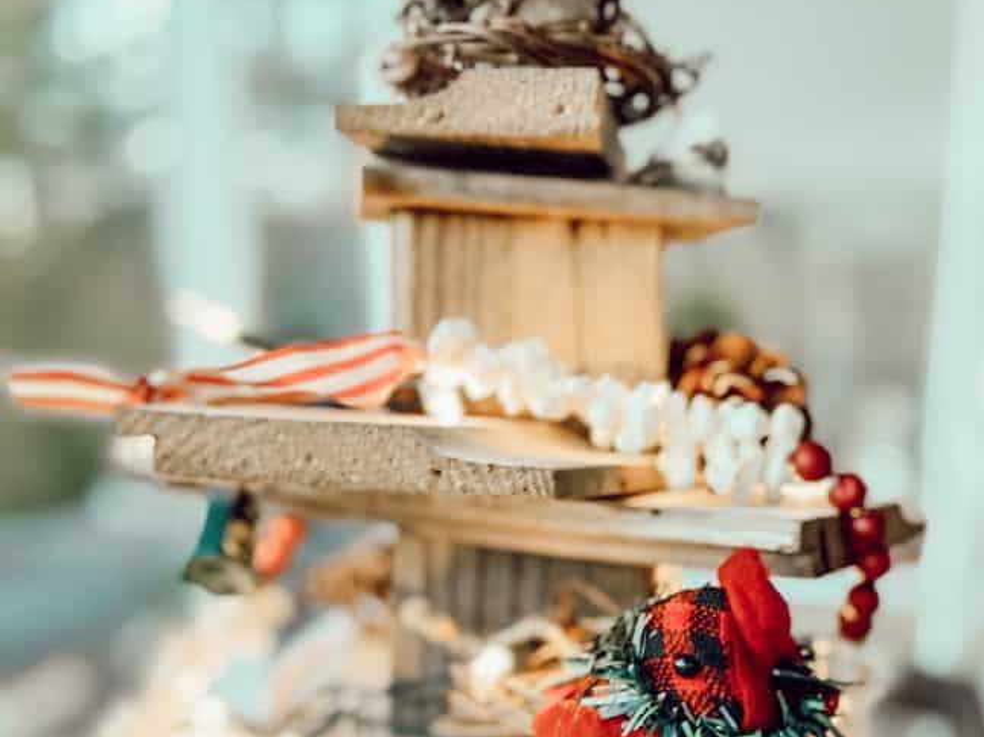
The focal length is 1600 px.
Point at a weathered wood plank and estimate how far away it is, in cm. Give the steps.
Pixel: (635, 527)
Endpoints: (279, 495), (911, 541)
Size in the image = √((911 − 279)² + (541 − 495)²) = 634 px
True size ≈ 19.3 cm
Distance from the camera = focal length × true size / size in the image = 1600 × 19.3 / 634 = 48.7 cm
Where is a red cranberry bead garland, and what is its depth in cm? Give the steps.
Pixel: (855, 529)
Endpoints: (805, 413), (864, 638)
Size in the image = √((864 − 805)² + (638 − 413)²) = 233 px
True size ≈ 7.1 cm
Distance from the camera = focal length × true size / size in the image = 1600 × 7.1 / 233 = 48.8 cm
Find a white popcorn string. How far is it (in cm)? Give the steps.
Pixel: (623, 413)
Endpoints: (427, 357), (829, 478)
Size in the image = √((829 − 427)² + (478 − 357)²) = 420 px
True size ≈ 13.4 cm
Distance from the camera = focal length × true size / size in the image = 1600 × 13.4 / 420 = 51.0 cm
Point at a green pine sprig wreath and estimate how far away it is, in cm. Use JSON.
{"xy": [695, 731], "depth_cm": 44.6}
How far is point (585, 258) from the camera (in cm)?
54.8
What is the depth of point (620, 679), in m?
0.459
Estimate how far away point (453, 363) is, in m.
0.513
